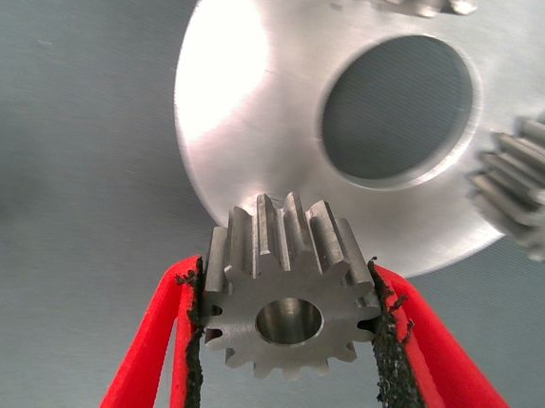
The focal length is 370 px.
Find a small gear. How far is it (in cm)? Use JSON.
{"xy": [290, 294], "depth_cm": 8.1}
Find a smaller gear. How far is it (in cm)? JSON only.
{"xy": [510, 198], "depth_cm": 11.8}
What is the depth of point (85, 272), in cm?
15.2
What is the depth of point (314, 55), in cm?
10.9
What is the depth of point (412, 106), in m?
0.12
